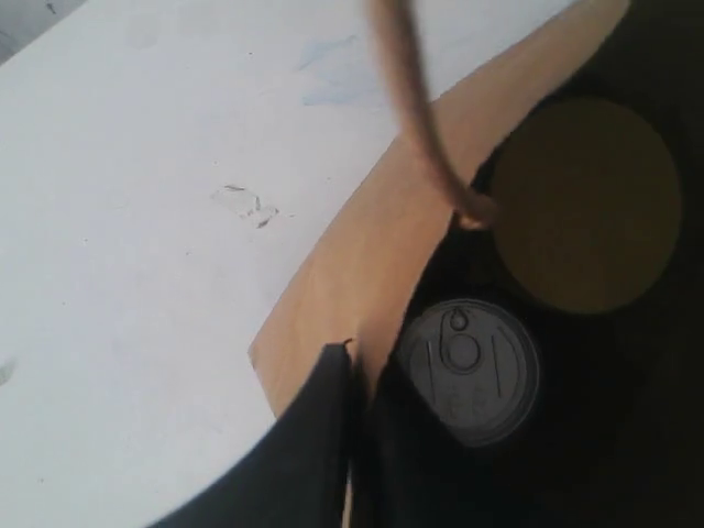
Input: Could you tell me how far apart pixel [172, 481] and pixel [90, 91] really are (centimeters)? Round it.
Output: 32 cm
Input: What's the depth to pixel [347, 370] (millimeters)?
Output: 102 mm
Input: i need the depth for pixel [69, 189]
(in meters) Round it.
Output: 0.44 m
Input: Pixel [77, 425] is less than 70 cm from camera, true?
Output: yes
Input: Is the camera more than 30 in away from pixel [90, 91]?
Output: no
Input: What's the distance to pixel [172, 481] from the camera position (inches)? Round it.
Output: 15 in
